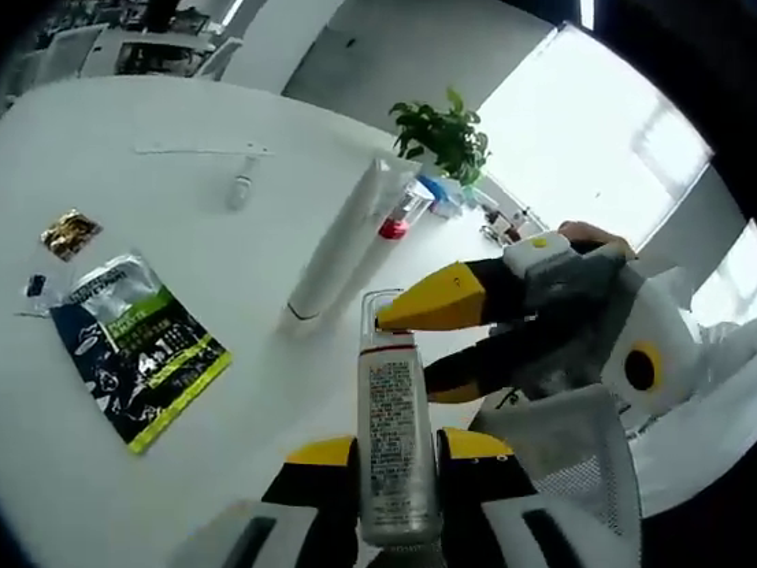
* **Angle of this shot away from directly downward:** 57 degrees
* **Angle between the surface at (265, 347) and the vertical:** 90 degrees
